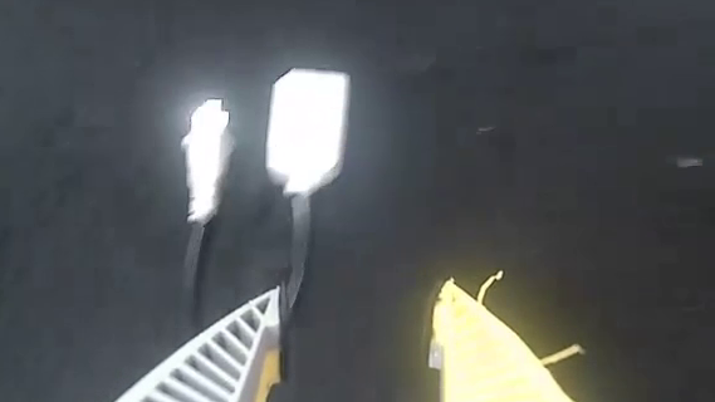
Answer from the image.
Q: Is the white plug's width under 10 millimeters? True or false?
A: false
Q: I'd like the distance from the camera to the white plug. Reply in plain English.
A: Depth: 283 millimeters.
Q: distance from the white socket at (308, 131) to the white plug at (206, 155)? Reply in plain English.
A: Roughly 52 millimeters in a straight line.
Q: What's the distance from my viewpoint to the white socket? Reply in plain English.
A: That's 288 millimeters.
